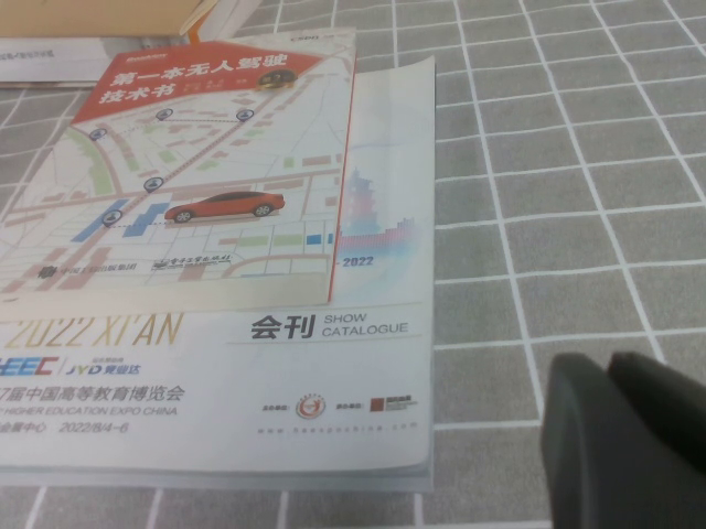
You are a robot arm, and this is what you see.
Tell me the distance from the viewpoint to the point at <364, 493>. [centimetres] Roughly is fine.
23 centimeters
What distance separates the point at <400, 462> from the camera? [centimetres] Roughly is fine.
23 centimeters
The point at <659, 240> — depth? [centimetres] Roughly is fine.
29 centimeters
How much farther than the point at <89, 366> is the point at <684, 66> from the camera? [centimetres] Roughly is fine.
9 centimeters
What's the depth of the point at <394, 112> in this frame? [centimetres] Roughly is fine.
39 centimeters
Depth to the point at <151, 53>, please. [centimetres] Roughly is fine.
48 centimeters
